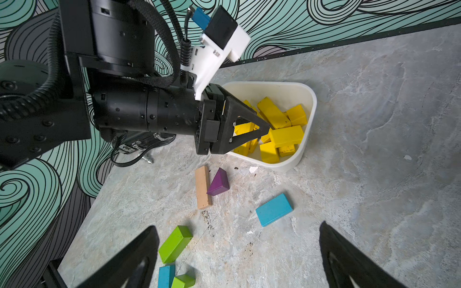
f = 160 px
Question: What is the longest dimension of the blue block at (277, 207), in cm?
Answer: 5.8

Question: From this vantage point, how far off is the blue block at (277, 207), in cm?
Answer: 28.0

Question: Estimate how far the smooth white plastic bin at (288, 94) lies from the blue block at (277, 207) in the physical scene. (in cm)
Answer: 20.9

